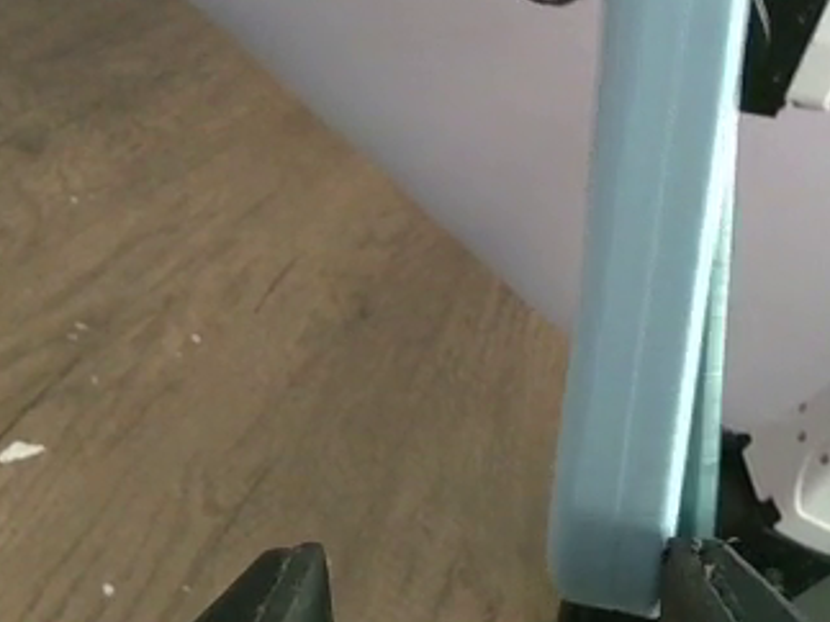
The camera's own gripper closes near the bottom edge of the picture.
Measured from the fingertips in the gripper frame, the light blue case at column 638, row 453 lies 1.4 cm to the right, 1.3 cm up and 0.7 cm forward.
